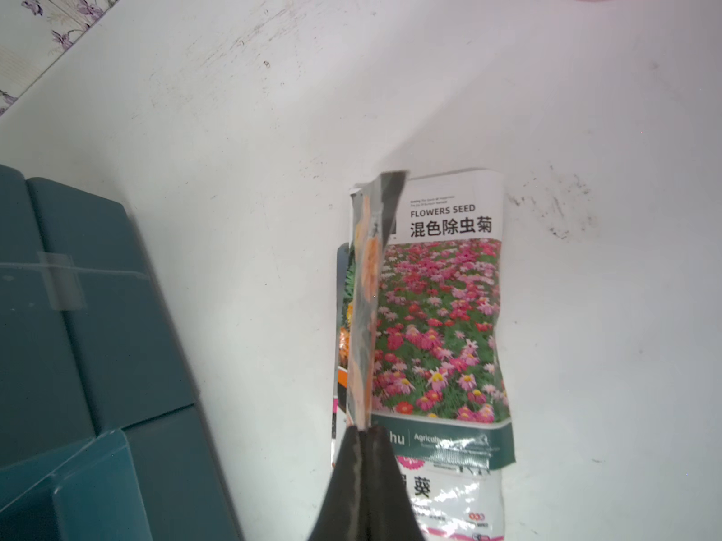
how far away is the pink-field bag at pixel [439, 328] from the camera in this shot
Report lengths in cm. Maybe 19.3 cm.
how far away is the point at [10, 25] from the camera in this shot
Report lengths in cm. Maybe 37.7 cm.
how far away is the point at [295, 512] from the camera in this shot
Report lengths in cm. Maybe 22.0 cm.
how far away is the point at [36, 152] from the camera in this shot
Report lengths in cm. Maybe 36.5 cm.
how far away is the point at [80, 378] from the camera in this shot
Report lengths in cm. Maybe 18.9 cm.
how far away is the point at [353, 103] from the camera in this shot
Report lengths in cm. Maybe 24.5 cm.
